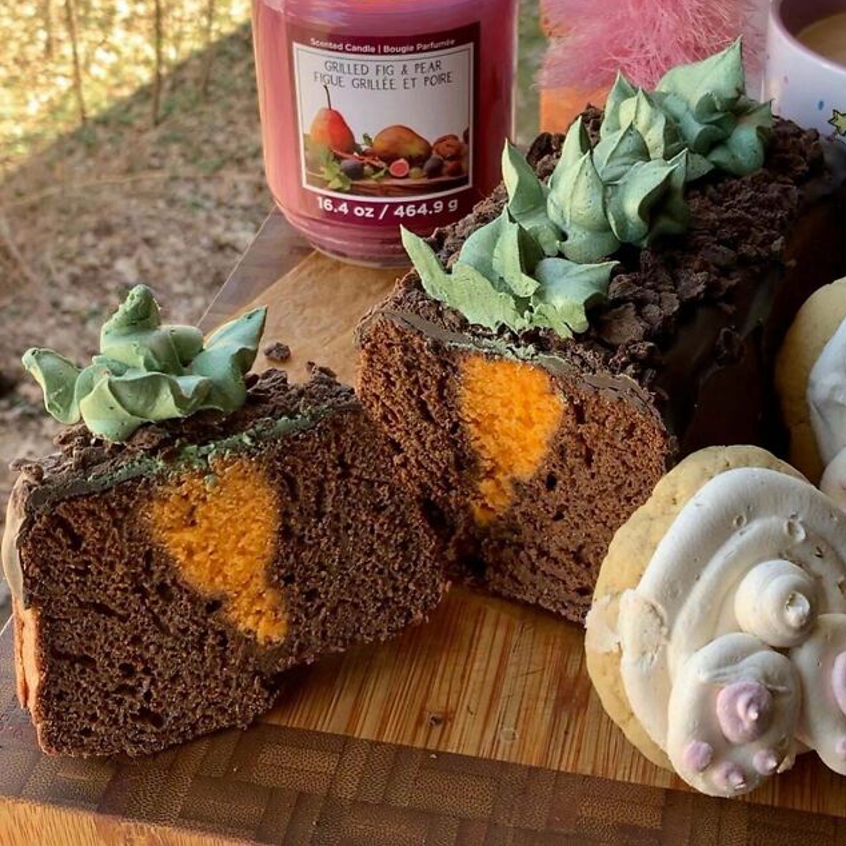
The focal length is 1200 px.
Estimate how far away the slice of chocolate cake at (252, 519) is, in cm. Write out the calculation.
Endpoints: (141, 284), (141, 754)
Actual size ≈ 12.5 cm
Apparent size = 754 - 284 = 470 px
Depth = focal length · actual size / apparent size = 1200 · 12.5 / 470 = 31.9 cm
